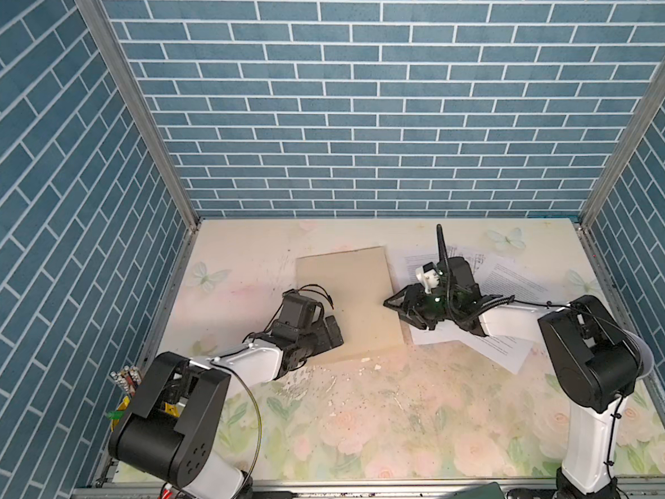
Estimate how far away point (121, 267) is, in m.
0.925
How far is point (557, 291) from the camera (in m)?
1.093
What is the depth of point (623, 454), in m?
0.826
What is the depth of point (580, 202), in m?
1.250
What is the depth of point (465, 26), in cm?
86.3
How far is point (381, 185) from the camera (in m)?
1.187
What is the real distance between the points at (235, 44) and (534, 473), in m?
1.069
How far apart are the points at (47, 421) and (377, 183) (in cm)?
89.0
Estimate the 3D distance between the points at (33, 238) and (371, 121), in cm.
72.2
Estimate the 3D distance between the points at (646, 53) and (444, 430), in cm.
92.3
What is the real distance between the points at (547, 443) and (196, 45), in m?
1.111
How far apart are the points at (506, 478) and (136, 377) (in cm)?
72.4
